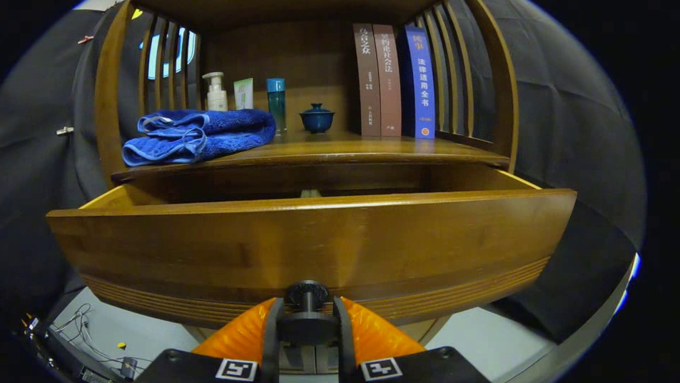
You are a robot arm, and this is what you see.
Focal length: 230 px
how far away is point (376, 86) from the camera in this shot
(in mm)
371 millimetres

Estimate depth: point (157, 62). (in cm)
25.4 centimetres

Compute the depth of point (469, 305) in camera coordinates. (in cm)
14.9 centimetres

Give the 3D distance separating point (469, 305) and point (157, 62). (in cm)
57.9 centimetres

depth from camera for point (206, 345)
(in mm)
67 millimetres

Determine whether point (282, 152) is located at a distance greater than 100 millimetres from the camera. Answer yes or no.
Yes

